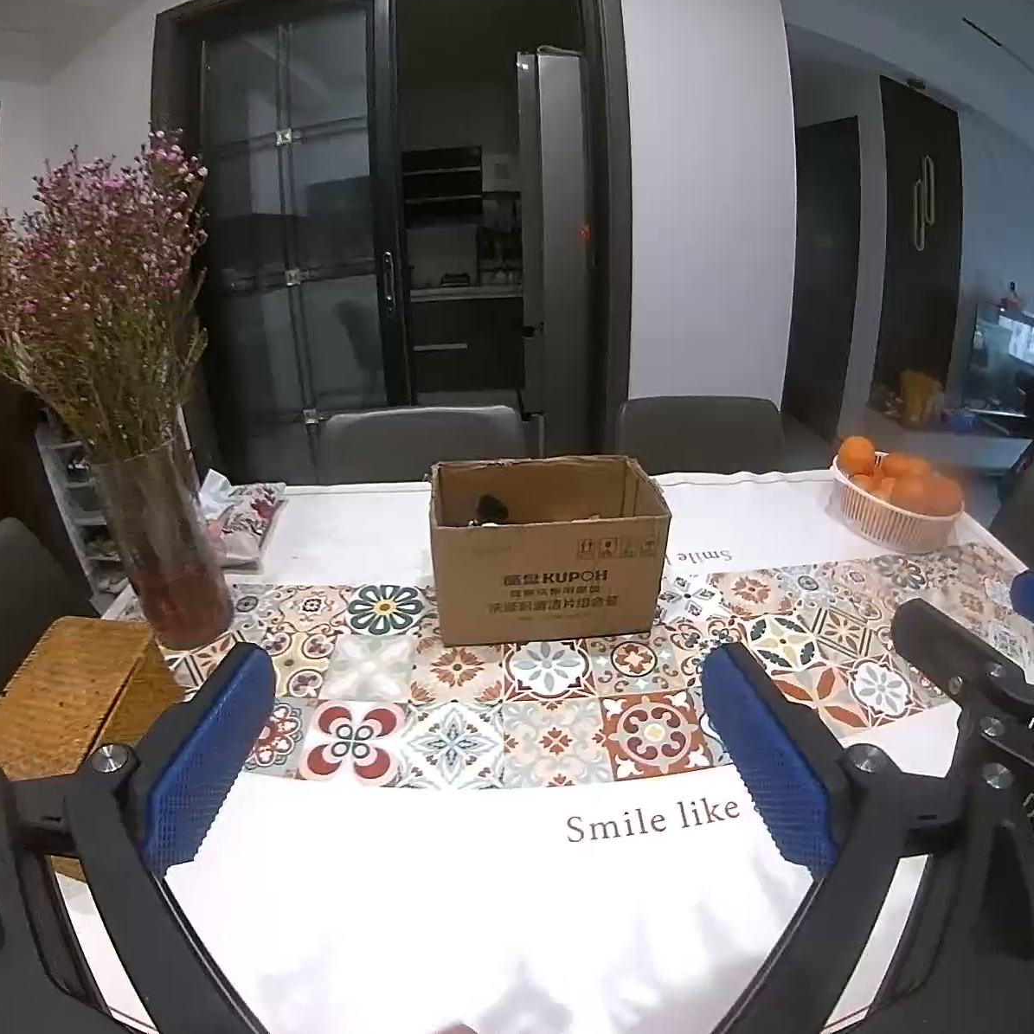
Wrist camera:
Planning a pinch grasp on the box at (573, 563): how wide is it? (Unit: centimeters)
22.6 cm

The patterned cloth at (375, 700) — depth? (Unit: centimeters)
48.7 cm

please estimate depth for the box at (573, 563)
(Unit: centimeters)
50.6 cm

